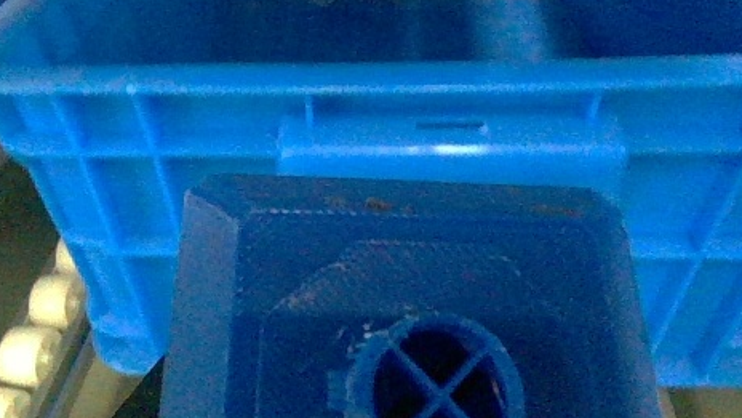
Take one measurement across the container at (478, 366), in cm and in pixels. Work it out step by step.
Actual size ≈ 4.7 cm
Edge pixels: (167, 366), (651, 366)
Apparent size = 651 - 167 = 484 px
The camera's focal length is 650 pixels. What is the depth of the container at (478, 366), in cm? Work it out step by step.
Distance from the camera = focal length * actual size / apparent size = 650 * 4.7 / 484 = 6.3 cm
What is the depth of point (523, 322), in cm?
6.1
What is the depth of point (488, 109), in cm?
18.7
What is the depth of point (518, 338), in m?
0.06
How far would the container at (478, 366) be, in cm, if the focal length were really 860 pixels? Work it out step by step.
Distance from the camera = focal length * actual size / apparent size = 860 * 4.7 / 484 = 8.4 cm
